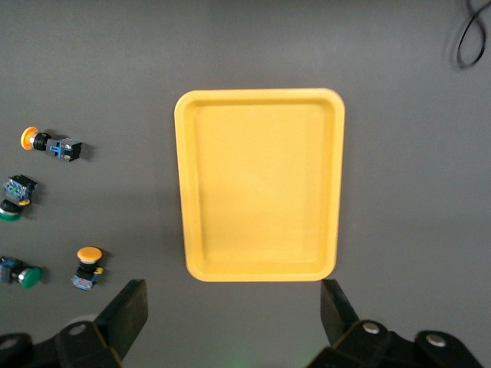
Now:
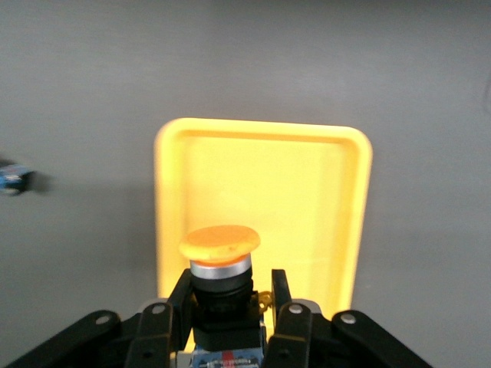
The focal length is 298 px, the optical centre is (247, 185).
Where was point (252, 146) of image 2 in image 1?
[248, 111]
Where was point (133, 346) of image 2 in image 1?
on the gripper
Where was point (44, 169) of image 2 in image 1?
[90, 140]
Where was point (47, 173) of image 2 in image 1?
[92, 143]
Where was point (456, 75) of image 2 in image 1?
[416, 39]
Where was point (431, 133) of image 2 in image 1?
[398, 90]
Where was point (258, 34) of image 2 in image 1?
[248, 19]
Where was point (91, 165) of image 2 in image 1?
[125, 134]
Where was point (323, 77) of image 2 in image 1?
[302, 50]
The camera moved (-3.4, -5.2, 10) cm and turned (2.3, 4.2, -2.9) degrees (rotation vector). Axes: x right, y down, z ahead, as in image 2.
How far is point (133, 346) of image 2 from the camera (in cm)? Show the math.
In image 1: it moves with the camera, so can't triangulate
Depth ≈ 8.9 cm
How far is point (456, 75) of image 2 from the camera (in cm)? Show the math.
In image 1: (416, 39)
Lens distortion: small
Corrected for the turn = (416, 39) rotated by (-2.3, -4.2, 2.9) degrees = (392, 66)
Shift in x = 392 − 456 = -64 px
Pixels from centre = 392 − 247 = 145 px
Depth = (focal length × move right − pixels from centre × move ahead) / shift = (298 × (-3.4) − 145 × 10) / (-64) = (-1013.2 − 1450) / (-64) = -2463.2 / (-64) = 38.5 cm
